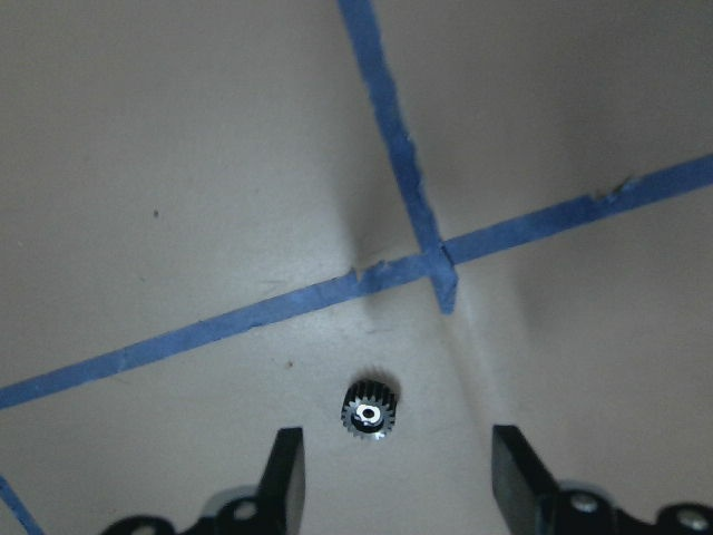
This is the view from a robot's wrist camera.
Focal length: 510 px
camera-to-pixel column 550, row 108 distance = 16.3 cm
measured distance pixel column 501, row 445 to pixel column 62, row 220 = 17.6 cm
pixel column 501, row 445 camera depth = 14.3 cm
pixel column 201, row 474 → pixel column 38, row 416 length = 7.9 cm
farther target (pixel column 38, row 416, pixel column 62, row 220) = pixel column 38, row 416
